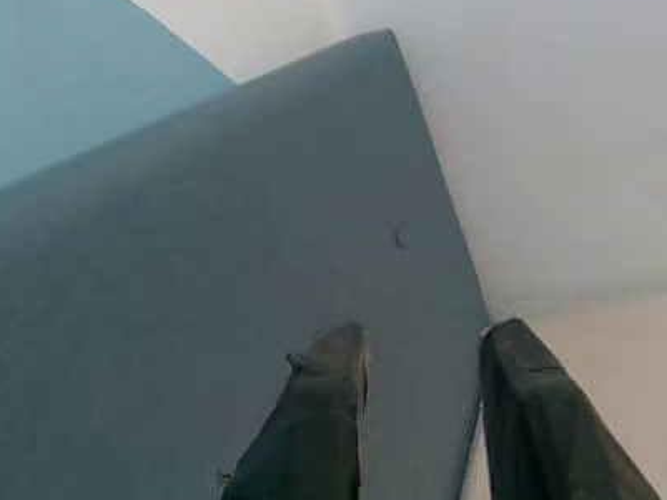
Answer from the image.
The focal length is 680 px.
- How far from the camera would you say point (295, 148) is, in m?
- 0.525m
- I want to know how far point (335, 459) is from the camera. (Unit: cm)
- 7.1cm
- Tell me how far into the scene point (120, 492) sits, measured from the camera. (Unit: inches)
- 12.3in
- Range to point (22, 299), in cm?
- 29.0cm
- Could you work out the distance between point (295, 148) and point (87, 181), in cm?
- 21.3cm
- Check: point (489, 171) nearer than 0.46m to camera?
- No
